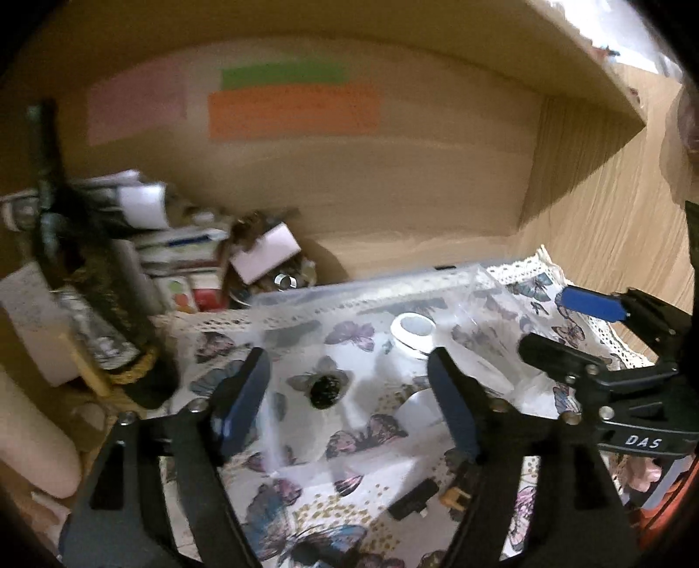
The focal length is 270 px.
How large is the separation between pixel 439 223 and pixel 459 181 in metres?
0.077

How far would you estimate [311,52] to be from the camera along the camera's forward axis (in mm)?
218

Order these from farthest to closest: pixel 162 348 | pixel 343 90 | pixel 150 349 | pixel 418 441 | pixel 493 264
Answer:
pixel 493 264
pixel 343 90
pixel 162 348
pixel 150 349
pixel 418 441

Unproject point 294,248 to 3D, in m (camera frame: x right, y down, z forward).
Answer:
(-0.059, -0.036, 0.282)

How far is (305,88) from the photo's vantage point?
24.5 cm

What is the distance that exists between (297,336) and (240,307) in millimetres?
72

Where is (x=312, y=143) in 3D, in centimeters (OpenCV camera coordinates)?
(-4.4, -16.6, 28.9)

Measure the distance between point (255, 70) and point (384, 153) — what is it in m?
0.194

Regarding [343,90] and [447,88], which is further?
[447,88]

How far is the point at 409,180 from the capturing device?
1.154 ft

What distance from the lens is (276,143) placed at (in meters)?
0.276

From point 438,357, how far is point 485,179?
1.301 ft

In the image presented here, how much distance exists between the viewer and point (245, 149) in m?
0.269

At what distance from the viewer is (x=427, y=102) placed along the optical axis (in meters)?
0.287

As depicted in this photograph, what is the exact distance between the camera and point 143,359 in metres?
0.177

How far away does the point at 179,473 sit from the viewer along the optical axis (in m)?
0.042

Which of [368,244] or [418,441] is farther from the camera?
[368,244]

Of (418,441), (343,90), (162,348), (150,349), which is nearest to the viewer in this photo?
(418,441)

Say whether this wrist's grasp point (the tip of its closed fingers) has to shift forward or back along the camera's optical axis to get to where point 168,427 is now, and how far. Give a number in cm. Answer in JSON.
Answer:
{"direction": "back", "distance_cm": 7.3}

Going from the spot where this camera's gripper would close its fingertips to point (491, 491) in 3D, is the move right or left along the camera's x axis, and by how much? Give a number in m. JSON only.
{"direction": "right", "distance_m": 0.030}

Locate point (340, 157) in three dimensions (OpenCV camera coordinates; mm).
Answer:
(-11, -155, 308)

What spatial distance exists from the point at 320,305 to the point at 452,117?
0.313 m

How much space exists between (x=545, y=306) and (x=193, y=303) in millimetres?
489

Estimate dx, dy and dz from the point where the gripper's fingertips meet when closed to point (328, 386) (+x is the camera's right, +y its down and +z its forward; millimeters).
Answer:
(-17, 52, 80)

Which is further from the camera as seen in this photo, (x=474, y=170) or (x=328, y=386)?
(x=474, y=170)

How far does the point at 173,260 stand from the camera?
199 millimetres

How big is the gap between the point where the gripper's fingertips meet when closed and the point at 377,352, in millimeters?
158
